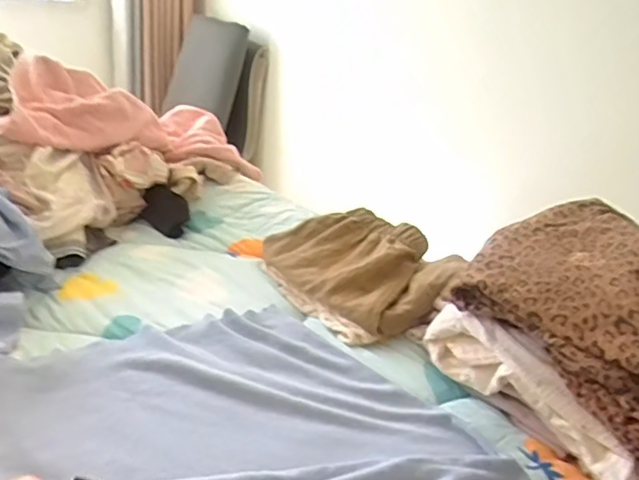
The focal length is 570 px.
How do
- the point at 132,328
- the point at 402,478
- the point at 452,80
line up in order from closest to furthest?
the point at 402,478 → the point at 132,328 → the point at 452,80

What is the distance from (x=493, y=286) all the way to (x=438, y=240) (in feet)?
5.03

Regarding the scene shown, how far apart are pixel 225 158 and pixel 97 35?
1664 mm

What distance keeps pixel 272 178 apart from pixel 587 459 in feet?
7.29

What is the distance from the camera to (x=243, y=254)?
1.01 m

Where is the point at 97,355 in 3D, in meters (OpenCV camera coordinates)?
(-0.268, 0.139, 0.673)

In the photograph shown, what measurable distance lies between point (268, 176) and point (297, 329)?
2.01 meters

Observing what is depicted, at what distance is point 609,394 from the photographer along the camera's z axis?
0.57 metres

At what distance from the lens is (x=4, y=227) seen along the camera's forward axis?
0.76m

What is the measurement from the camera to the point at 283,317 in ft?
2.59

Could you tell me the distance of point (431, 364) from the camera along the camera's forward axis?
28.57 inches

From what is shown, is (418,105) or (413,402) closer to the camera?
(413,402)

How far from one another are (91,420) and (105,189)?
561 mm

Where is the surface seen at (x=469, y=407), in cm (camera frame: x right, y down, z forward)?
(16.9, 19.0, 66.4)

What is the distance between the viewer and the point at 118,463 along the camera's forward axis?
53.2 centimetres

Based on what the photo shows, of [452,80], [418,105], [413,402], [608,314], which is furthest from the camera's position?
[418,105]

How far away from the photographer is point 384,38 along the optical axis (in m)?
1.89

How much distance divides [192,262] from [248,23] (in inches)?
69.70

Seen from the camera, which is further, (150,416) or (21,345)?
(21,345)

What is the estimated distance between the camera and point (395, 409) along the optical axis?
63.6 cm

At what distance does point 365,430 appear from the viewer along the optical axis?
0.60 m

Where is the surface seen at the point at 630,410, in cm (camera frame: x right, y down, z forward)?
(28.3, 15.6, 54.6)

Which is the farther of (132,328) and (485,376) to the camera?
(132,328)
